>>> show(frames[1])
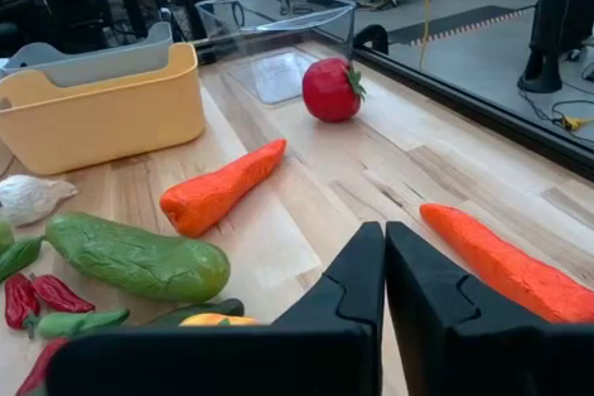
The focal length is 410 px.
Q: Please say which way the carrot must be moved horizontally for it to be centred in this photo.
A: left
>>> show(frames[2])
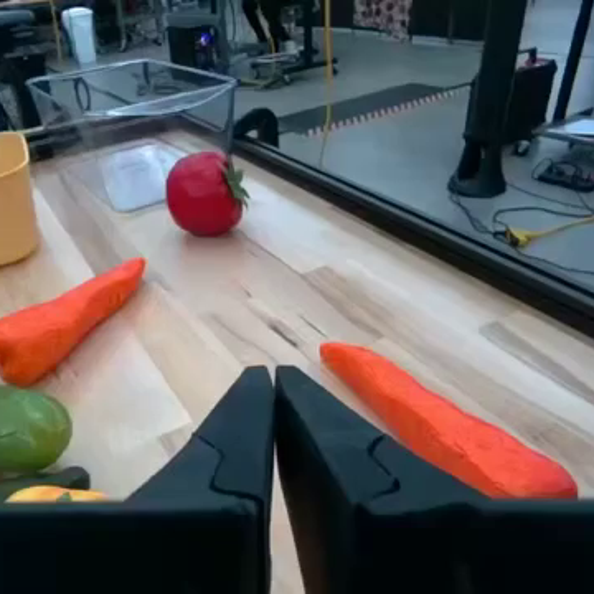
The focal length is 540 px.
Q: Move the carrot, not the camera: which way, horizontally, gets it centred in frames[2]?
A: right
